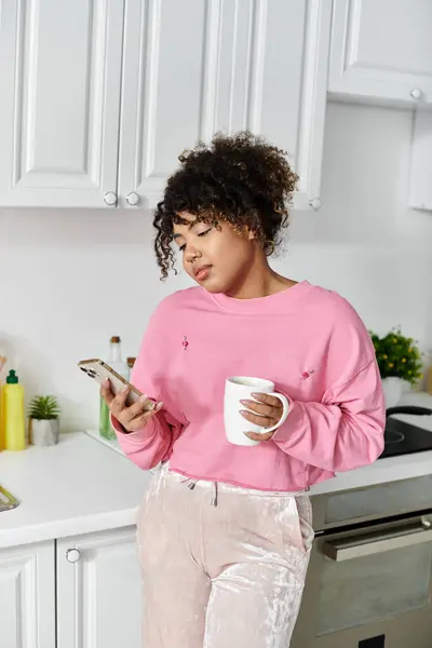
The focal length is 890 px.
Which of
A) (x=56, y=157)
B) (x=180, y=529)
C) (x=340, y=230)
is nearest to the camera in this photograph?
(x=180, y=529)

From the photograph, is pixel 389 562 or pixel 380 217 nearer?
pixel 389 562

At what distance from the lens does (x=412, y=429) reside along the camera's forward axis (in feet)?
8.36

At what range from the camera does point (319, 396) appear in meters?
1.58

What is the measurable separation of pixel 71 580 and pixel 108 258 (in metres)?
0.90

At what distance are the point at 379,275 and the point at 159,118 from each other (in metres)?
1.15

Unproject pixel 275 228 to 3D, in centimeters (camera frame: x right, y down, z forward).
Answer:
(11, -17, 158)

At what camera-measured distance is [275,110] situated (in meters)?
2.17

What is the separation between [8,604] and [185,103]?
1149 millimetres

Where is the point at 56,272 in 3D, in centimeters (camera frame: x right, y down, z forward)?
(-42, -13, 233)

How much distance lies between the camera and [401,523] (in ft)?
7.53

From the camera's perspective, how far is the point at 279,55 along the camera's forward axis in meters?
2.15

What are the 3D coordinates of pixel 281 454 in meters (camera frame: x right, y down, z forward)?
(0.11, 0.23, 1.57)

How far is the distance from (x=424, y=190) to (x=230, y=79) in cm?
101

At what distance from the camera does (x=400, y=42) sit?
7.78 ft

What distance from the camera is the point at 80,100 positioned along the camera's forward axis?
1.92m

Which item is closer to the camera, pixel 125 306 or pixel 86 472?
pixel 86 472

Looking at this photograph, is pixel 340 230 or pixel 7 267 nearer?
pixel 7 267

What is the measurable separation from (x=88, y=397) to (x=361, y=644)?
3.17ft

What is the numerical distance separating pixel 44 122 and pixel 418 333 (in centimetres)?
164

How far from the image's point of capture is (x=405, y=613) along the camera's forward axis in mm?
2357

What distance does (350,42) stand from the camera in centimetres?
229

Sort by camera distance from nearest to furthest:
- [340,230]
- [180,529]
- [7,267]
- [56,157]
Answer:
1. [180,529]
2. [56,157]
3. [7,267]
4. [340,230]
